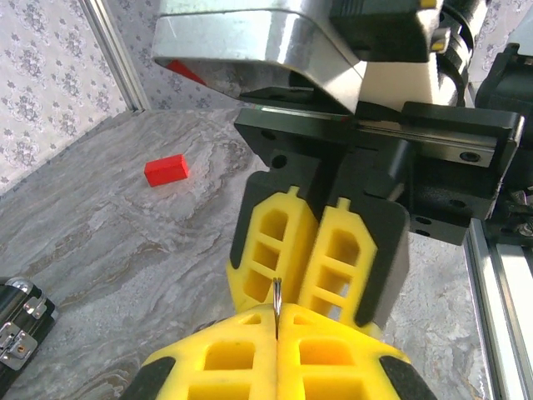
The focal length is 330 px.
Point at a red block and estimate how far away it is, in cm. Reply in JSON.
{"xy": [167, 170], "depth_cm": 50.1}
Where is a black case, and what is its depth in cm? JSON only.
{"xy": [28, 316], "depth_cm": 29.8}
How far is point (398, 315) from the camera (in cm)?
28.6
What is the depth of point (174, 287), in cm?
35.1
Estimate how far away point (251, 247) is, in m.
0.121
